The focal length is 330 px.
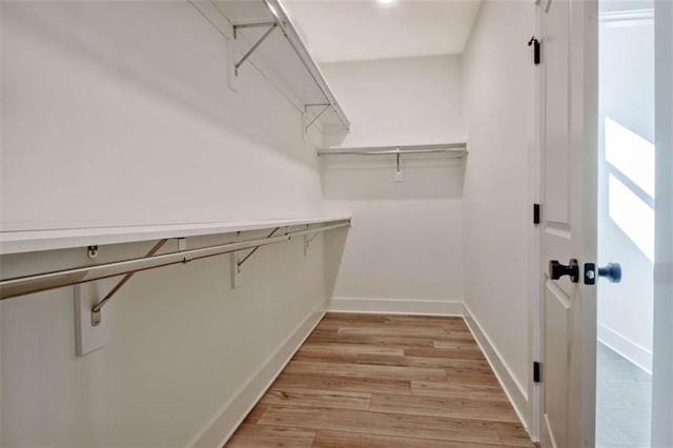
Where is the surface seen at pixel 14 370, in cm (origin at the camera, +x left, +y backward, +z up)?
(63, -64, -29)

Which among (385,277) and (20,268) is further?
(385,277)

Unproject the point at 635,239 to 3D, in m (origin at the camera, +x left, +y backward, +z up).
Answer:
(-1.91, -2.11, -0.10)

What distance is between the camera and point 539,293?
1354 millimetres

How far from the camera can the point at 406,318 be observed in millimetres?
3092

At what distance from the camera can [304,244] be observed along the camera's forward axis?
268cm

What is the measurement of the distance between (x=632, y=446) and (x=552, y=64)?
150cm

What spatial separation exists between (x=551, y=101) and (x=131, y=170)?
1347 millimetres

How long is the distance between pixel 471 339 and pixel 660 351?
2075 millimetres

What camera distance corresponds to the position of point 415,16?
245 cm

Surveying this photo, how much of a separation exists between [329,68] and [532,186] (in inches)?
99.0

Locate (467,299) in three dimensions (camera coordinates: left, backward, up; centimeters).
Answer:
(-116, -293, -67)

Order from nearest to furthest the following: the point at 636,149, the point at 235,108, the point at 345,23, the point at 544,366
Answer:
1. the point at 544,366
2. the point at 235,108
3. the point at 636,149
4. the point at 345,23

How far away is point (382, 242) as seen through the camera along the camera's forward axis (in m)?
3.24

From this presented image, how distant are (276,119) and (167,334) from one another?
1401 mm

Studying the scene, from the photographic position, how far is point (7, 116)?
0.62 m

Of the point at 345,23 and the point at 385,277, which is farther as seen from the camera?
the point at 385,277

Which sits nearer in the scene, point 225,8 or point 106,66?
point 106,66

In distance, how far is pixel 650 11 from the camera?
1713mm

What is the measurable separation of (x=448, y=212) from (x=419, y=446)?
211 centimetres

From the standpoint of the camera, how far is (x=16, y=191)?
64cm

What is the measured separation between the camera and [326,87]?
6.89ft

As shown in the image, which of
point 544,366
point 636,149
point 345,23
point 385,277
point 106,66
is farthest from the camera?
point 385,277
